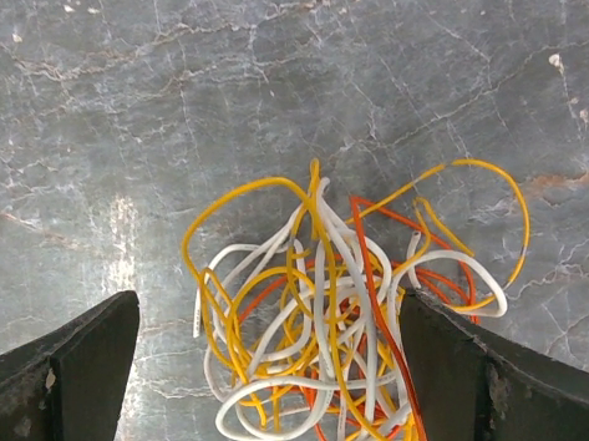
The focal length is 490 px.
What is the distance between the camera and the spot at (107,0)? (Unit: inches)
8.0

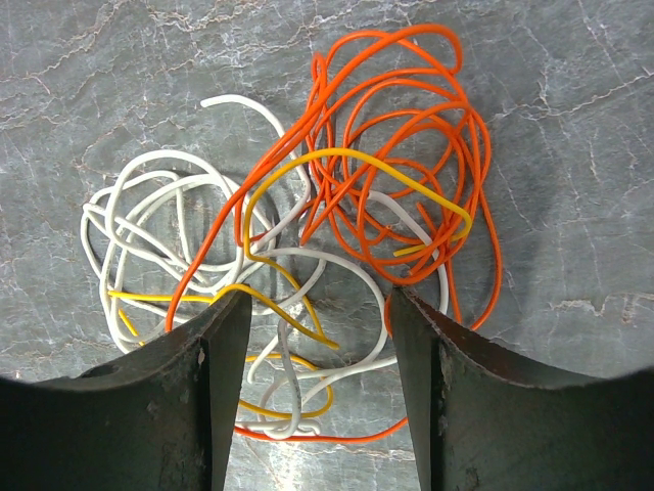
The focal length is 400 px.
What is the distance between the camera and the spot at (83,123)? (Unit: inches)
7.3

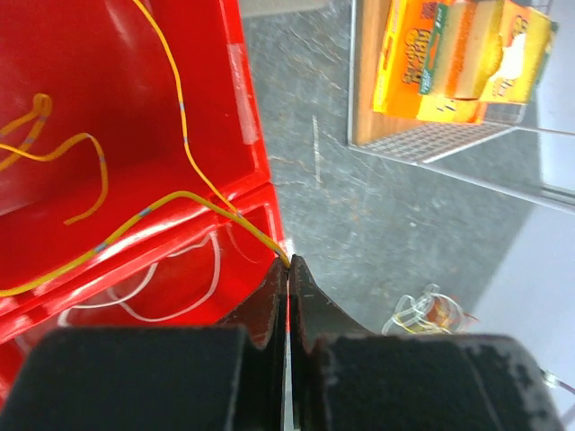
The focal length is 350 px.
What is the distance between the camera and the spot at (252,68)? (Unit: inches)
9.9

